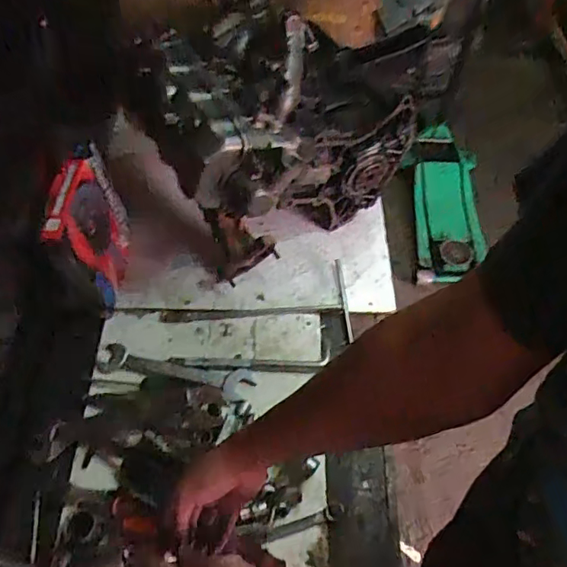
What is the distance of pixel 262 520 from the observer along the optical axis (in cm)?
72.2

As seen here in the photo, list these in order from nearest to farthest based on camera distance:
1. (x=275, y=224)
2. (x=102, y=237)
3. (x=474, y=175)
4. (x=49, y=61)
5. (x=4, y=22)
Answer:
1. (x=4, y=22)
2. (x=49, y=61)
3. (x=102, y=237)
4. (x=275, y=224)
5. (x=474, y=175)

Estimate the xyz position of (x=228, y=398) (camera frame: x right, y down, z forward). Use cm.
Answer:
(-8.5, 17.7, 82.9)

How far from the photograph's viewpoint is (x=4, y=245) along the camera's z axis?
0.759m

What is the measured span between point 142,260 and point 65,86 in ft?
1.021

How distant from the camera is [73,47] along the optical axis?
0.778m

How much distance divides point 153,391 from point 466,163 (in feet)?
5.251

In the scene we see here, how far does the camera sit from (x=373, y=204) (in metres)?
1.023

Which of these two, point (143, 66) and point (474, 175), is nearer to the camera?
point (143, 66)

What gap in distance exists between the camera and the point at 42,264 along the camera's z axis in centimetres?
78.8

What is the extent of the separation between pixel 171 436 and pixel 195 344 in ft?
0.548

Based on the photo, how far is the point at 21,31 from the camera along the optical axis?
723 mm

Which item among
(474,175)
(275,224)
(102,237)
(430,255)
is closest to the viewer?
(102,237)

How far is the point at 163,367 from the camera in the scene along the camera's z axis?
859 millimetres

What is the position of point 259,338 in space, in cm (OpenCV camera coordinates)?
(-4.1, 9.4, 91.3)

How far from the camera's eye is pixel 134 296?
3.039 feet

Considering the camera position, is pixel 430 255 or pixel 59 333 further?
pixel 430 255

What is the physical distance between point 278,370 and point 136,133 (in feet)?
1.843

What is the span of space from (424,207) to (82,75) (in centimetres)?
130.6

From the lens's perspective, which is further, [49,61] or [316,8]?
[316,8]

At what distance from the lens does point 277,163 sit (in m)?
0.777

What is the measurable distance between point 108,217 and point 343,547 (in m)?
0.637

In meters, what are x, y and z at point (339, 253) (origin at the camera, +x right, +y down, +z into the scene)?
(0.106, -0.057, 1.012)
